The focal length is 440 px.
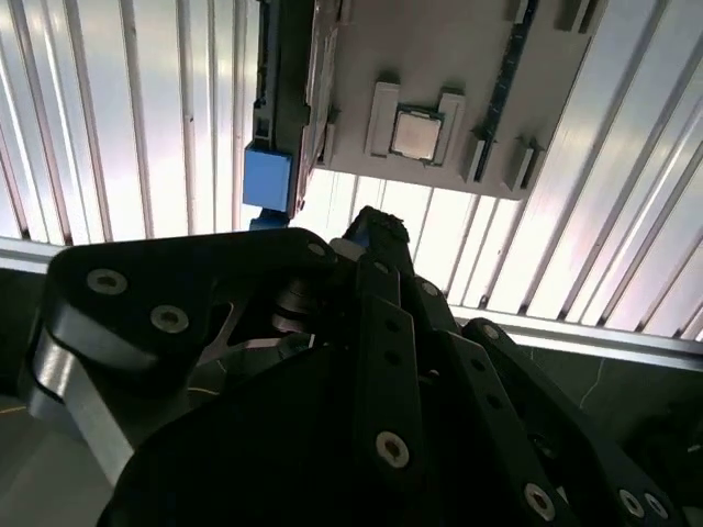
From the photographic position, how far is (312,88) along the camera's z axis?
0.185 metres

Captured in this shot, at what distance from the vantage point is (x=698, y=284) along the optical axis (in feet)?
1.297

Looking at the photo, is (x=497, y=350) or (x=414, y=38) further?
(x=414, y=38)

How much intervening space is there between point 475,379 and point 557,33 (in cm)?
28.8

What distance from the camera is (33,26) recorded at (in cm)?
31.0

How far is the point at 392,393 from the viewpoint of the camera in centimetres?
7.8

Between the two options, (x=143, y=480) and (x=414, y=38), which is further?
(x=414, y=38)

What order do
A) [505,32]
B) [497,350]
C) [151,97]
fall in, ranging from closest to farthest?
[497,350] < [505,32] < [151,97]

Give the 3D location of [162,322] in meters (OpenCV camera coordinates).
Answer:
(-0.032, 0.011, 0.074)

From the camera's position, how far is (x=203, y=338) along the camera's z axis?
0.075 m

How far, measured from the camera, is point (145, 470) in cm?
5.6

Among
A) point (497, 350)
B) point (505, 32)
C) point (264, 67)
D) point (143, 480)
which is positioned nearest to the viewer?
point (143, 480)

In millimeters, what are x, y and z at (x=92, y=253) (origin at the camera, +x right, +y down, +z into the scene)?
(-47, -1, 79)

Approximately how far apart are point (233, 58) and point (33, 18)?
143 millimetres

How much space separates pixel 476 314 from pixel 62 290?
399 mm

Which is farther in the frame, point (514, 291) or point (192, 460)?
point (514, 291)

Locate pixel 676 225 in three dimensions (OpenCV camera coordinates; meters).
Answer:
(0.278, -0.029, 0.366)

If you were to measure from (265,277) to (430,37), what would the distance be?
0.259 meters

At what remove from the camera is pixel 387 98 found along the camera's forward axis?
310 mm

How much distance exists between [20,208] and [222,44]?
249 millimetres

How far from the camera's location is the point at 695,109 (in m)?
0.318

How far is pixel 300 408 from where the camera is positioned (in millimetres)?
76

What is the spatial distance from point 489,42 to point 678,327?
33.9 cm
